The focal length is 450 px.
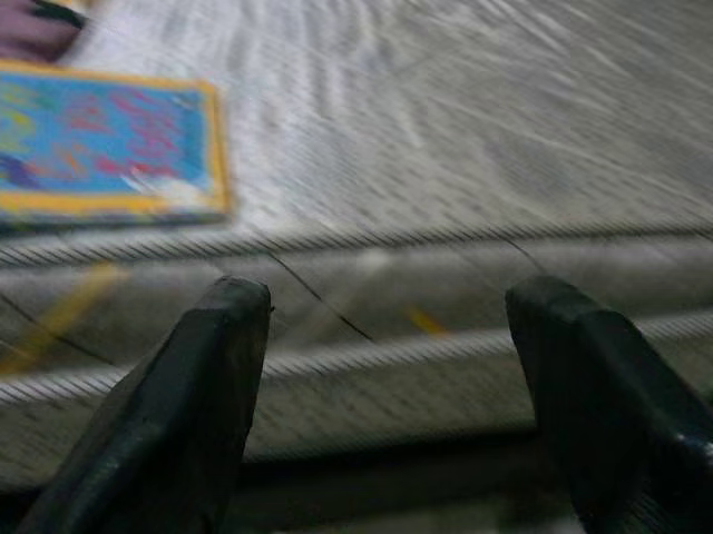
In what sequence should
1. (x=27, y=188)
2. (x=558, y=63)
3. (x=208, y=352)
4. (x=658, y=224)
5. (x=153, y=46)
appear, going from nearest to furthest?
(x=208, y=352), (x=27, y=188), (x=658, y=224), (x=153, y=46), (x=558, y=63)

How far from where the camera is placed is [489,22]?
57.9 centimetres

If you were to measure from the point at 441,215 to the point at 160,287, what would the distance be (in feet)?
0.555

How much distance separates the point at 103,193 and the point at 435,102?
274 mm

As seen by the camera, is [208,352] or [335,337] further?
[335,337]

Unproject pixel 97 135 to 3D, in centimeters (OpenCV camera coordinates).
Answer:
(-16.8, -8.2, 29.1)

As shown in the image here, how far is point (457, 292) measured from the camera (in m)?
0.271

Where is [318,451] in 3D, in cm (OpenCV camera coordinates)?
(-3.2, 15.1, 36.2)

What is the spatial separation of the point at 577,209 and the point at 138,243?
0.274m

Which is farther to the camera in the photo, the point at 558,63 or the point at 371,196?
the point at 558,63

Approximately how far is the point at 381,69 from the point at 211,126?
19.1cm

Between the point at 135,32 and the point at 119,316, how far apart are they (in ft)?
1.130

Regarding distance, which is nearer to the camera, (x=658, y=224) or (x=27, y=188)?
(x=27, y=188)

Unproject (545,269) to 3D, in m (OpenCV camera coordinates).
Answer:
(0.115, 0.004, 0.279)

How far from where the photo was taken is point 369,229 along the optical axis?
266 mm

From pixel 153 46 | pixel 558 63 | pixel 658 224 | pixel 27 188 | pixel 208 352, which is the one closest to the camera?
pixel 208 352

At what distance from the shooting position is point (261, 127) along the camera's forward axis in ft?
1.117

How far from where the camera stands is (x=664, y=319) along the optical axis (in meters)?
0.311

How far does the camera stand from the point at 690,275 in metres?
0.301

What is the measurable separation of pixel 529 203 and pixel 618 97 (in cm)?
23.5

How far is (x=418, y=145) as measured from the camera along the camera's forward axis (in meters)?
0.343

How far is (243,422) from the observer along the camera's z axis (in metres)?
0.086

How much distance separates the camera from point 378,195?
0.294 m
